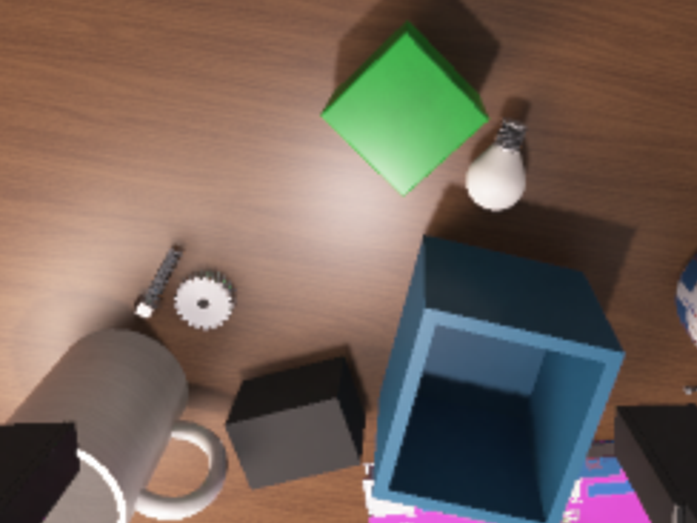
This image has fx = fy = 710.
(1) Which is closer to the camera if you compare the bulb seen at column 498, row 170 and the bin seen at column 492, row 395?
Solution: Should be the bulb.
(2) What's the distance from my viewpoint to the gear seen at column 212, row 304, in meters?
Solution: Close to 0.409 meters.
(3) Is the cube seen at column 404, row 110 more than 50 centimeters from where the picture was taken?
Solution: No
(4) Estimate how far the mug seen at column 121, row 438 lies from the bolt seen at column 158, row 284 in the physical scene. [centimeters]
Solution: That's roughly 8.1 centimeters.
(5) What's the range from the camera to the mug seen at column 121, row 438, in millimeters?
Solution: 370 millimeters.
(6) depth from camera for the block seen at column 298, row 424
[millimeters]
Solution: Roughly 399 millimeters.
